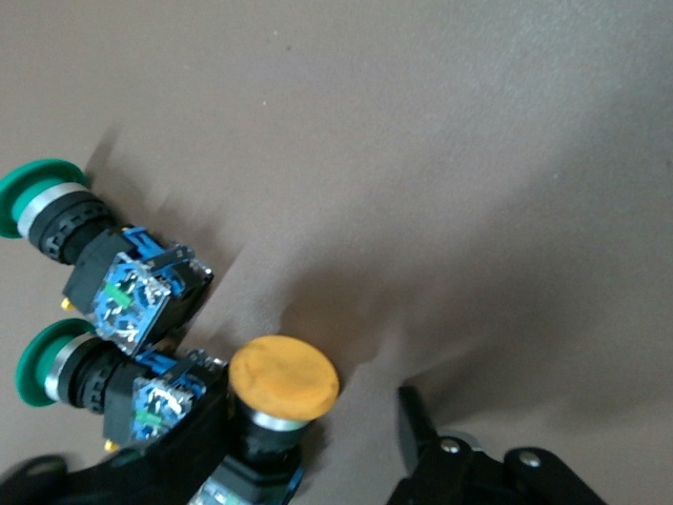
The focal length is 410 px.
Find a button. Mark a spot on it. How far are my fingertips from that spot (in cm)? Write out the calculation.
Where the fingertips would meet: pixel (312, 402), depth ~ 16.4 cm
Button: pixel (284, 381), depth ~ 13.2 cm
Ahead = object depth - fingertip depth = 13.2 - 16.4 = -3.2 cm
Right of the fingertips ~ -0.7 cm
Down from the fingertips ~ -1.9 cm
Straight-line distance = sqrt(ahead**2 + right**2 + down**2) = sqrt((-3.2)**2 + (-0.7)**2 + (-1.9)**2) = 3.8 cm
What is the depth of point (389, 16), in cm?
12.7
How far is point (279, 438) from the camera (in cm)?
13.4
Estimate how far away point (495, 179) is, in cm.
12.6
